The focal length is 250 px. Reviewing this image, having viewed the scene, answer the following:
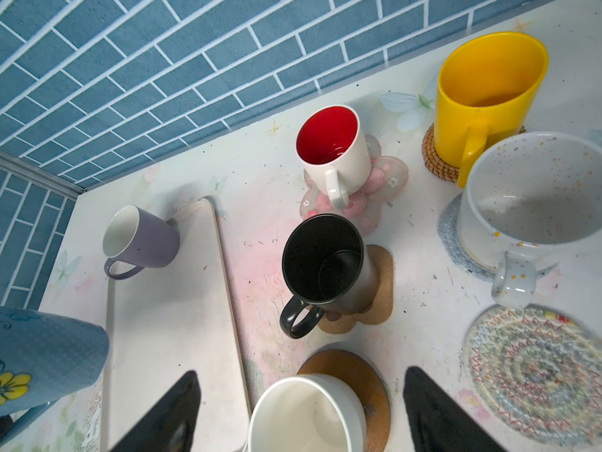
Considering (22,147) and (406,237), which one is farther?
(22,147)

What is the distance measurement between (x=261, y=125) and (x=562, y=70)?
0.440 m

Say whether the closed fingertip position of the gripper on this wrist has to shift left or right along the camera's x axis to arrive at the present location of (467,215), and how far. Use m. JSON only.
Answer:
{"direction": "right", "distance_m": 0.142}

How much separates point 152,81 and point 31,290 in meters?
0.628

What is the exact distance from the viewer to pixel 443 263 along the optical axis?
0.950ft

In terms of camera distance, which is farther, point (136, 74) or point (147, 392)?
point (136, 74)

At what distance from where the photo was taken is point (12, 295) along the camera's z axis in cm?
62.3

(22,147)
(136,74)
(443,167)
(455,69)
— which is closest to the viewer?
(455,69)

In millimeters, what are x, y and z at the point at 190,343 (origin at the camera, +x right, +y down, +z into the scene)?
(-172, 171, 387)

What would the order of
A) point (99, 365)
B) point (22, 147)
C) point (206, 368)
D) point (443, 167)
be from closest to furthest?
point (99, 365)
point (443, 167)
point (206, 368)
point (22, 147)

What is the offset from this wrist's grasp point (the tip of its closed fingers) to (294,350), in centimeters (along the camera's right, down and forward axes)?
(-0.8, 9.5, 22.7)

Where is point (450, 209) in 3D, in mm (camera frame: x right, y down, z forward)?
(176, -18, 304)

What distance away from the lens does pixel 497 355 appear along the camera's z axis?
0.237m

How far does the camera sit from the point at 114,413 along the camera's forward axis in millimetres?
401

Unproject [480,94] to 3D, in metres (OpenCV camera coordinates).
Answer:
(0.198, -0.135, 0.288)

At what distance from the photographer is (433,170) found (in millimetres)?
332

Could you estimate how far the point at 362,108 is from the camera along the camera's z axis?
421mm

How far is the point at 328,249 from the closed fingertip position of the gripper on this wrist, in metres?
0.230

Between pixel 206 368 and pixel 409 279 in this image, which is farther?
pixel 206 368

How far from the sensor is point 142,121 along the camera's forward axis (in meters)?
0.566

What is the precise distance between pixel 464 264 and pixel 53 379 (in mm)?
398

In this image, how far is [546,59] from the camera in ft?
0.721

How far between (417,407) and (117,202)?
765 millimetres

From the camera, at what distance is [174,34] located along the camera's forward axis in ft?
1.360

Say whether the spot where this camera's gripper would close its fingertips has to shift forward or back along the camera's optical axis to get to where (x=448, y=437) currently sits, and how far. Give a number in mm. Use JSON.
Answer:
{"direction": "back", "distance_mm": 28}

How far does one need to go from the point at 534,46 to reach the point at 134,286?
2.137 feet

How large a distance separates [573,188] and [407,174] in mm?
159
